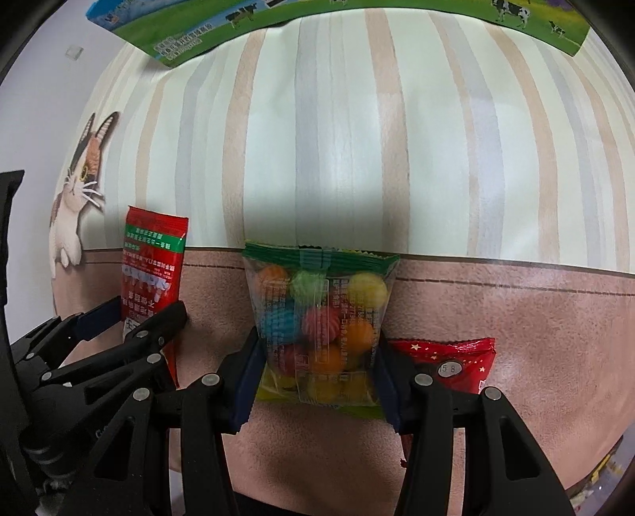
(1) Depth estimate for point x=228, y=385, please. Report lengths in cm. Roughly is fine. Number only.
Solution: 7
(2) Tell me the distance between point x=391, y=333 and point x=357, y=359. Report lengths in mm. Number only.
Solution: 39
